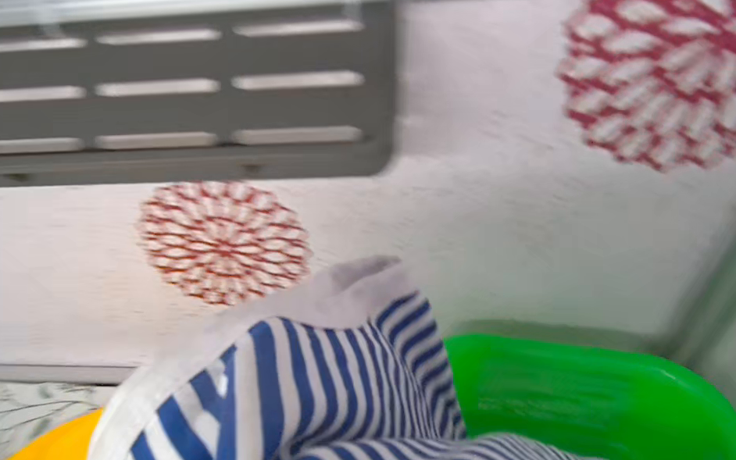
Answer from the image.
camera to the spot at (x=119, y=190) distance pls
Answer in cm. Answer in a sentence.
In camera coordinates, the spot at (x=119, y=190) has a depth of 46.1 cm.

At what distance from the camera does the spot at (x=206, y=240) appear? Answer in cm. Answer in a sentence.
The z-distance from the camera to the spot at (x=206, y=240) is 50.5 cm.

The spot at (x=531, y=329) and the spot at (x=119, y=190): distance? Answer in cm. Answer in a sentence.
Going straight from the spot at (x=531, y=329) to the spot at (x=119, y=190) covers 44.5 cm.

Range to the spot at (x=531, y=329)? Answer in cm. Answer in a sentence.
The camera sees the spot at (x=531, y=329) at a depth of 59.1 cm.

what depth is the spot at (x=312, y=87) at
Answer in cm. Answer in a sentence.
Looking through the camera, the spot at (x=312, y=87) is about 32.7 cm away.

